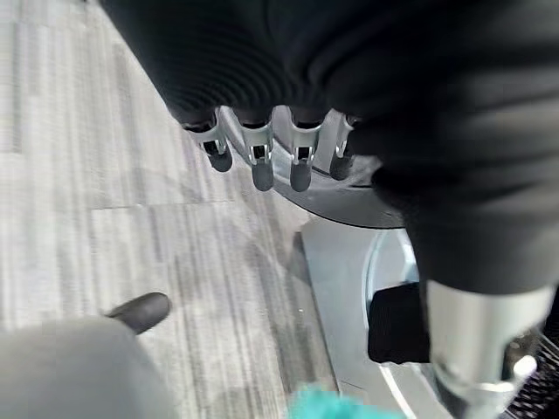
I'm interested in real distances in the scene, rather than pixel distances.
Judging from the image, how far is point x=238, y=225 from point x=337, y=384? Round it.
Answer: 39 cm or so.
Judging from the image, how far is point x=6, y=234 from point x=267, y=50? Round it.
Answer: 58 cm or so.
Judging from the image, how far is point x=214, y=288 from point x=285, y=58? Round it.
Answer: 53 cm or so.
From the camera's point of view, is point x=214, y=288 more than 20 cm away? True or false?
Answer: True.
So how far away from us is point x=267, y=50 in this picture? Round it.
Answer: Approximately 6 cm.
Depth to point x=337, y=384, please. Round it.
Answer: 56 cm.
